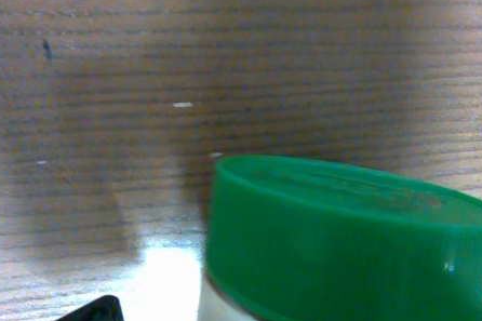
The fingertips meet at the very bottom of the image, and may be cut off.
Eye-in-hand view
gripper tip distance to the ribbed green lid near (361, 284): 3.2 cm
